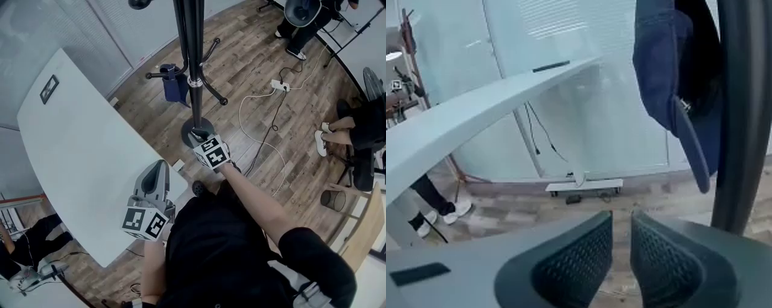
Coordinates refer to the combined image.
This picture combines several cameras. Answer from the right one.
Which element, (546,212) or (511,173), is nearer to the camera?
(546,212)

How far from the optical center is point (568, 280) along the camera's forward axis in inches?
3.18

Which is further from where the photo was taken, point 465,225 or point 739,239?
point 465,225

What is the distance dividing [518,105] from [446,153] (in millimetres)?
122

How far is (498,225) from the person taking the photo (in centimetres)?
130.2

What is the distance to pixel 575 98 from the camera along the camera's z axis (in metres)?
1.134

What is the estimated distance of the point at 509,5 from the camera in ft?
3.021

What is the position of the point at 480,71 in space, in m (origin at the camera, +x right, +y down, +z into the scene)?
(-0.708, -0.548, 1.191)

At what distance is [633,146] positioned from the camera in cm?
121.8

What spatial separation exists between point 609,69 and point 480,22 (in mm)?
920

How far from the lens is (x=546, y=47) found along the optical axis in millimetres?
1011

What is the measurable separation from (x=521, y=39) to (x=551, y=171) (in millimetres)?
950

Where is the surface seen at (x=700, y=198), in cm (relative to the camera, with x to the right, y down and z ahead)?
(74.4, 30.2, 102.0)

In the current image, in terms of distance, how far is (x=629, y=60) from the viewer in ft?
3.057

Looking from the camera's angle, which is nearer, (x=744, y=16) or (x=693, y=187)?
(x=744, y=16)

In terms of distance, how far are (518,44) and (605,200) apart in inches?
45.18

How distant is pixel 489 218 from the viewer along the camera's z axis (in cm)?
138.3

